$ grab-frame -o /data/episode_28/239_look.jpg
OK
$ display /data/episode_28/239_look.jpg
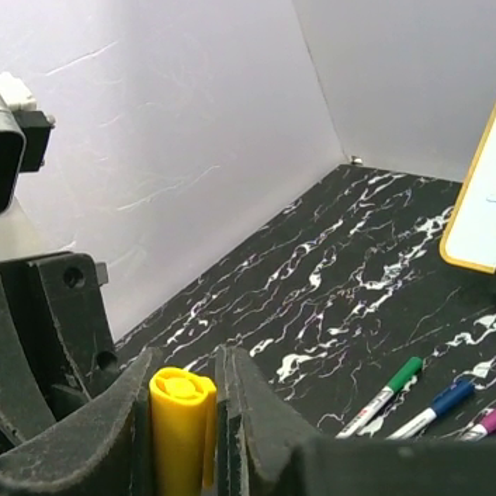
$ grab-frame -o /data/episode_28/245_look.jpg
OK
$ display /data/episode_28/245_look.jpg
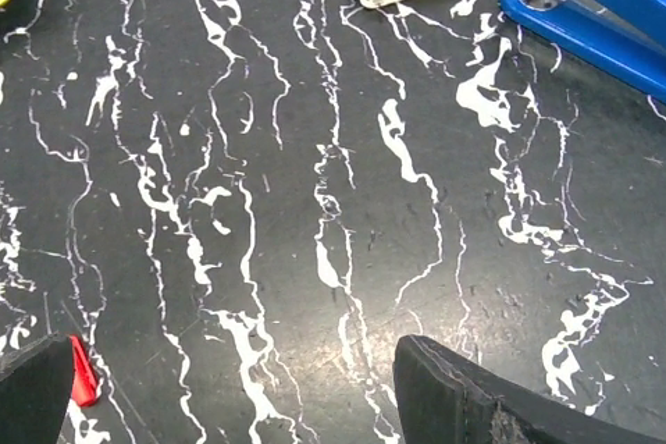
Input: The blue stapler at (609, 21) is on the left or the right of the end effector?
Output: right
